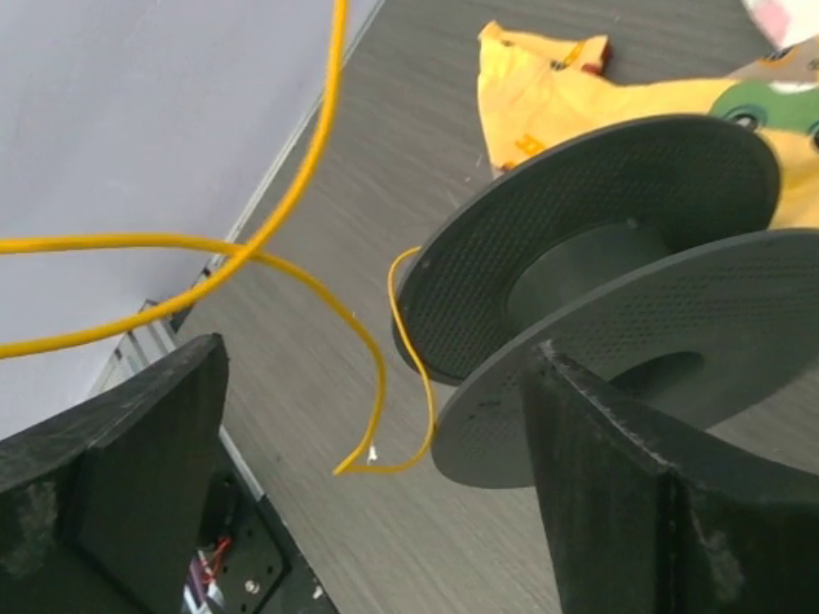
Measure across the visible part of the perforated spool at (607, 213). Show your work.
Actual size ≈ 16.9 cm
Opposite edges: (403, 317), (758, 137)
Apparent size = √((758 - 403)² + (317 - 137)²) = 398 px
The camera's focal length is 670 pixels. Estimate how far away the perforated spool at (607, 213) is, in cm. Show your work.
Depth = focal length · actual size / apparent size = 670 · 16.9 / 398 = 28.4 cm
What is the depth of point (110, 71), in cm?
66.7
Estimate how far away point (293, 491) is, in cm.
55.2
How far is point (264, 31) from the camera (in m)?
0.735
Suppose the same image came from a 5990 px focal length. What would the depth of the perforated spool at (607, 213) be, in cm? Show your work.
Depth = focal length · actual size / apparent size = 5990 · 16.9 / 398 = 254.3 cm
